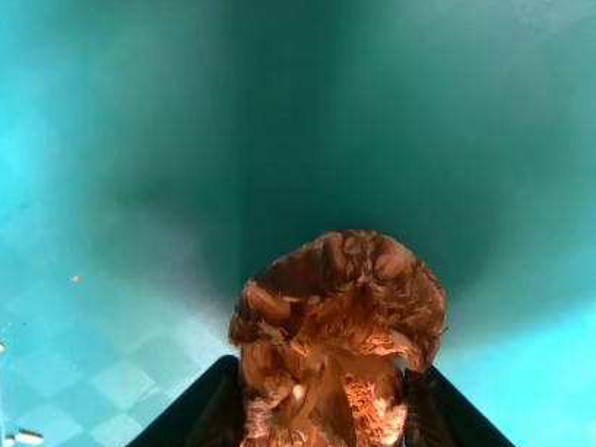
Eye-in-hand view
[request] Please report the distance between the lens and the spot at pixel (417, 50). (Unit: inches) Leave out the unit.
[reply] 3.0
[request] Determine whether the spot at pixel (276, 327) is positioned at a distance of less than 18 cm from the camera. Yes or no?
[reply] yes
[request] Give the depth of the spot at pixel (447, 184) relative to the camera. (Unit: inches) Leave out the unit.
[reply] 3.4
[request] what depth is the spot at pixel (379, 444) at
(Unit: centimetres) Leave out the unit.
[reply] 8.2
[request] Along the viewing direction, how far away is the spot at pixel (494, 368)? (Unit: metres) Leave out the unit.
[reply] 0.104
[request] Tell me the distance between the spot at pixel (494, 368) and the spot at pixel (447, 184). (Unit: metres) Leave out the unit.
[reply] 0.046
